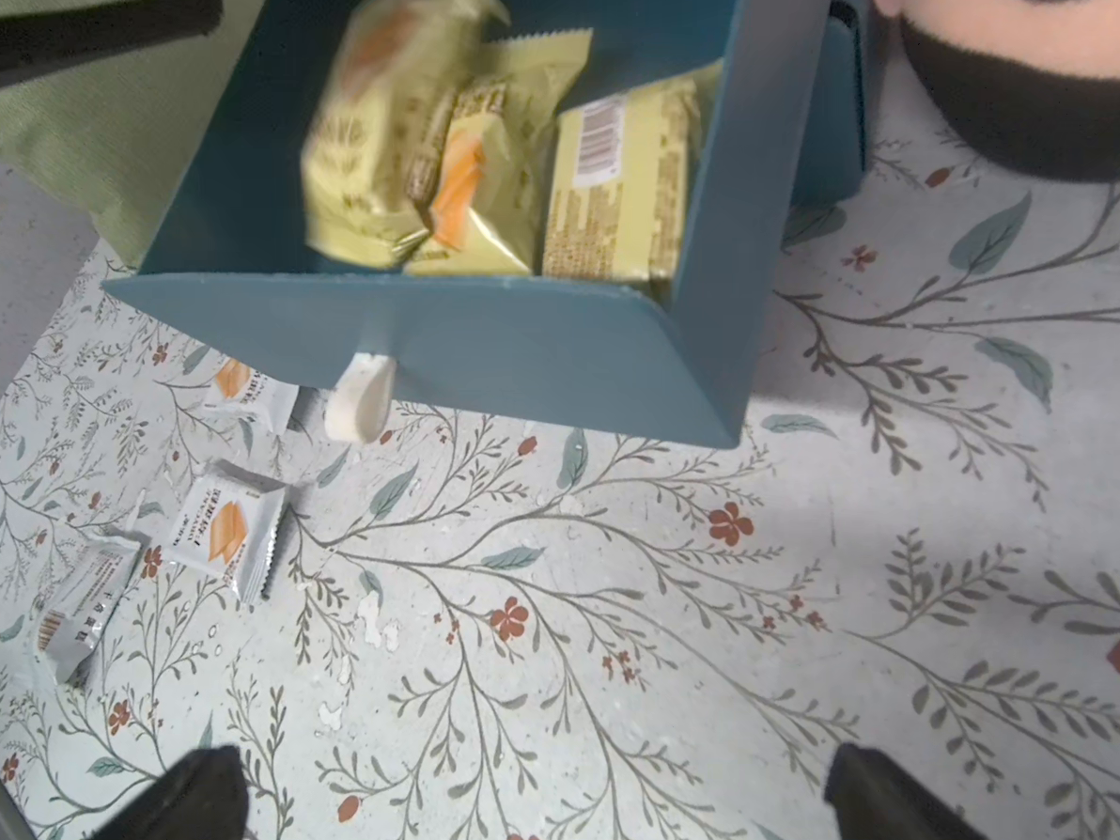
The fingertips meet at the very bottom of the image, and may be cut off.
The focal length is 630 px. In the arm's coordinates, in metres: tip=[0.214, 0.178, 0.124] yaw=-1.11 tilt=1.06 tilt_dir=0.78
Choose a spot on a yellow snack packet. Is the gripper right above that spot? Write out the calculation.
Yellow snack packet: at (369, 161)
Where the gripper would land: (733, 802)
Error right in the picture ≈ -0.050 m
Error up in the picture ≈ 0.149 m
Picture right, in the arm's axes = (cos(yaw), sin(yaw)) = (cos(-1.11), sin(-1.11)) = (0.445, -0.896)
Picture up, in the arm's axes = (-sin(yaw), cos(yaw)) = (0.896, 0.445)
Move = error right * picture right + error up * picture up = -0.050 * (0.445, -0.896) + 0.149 * (0.896, 0.445) = (0.111, 0.111) m
Goal = tip + move = (0.214, 0.178) + (0.111, 0.111) = (0.325, 0.289) m
Length of the move = sqrt(0.111^2 + 0.111^2) = 0.157 m
Lined up (within 0.02 m)? 0.157 >= 0.02, so no
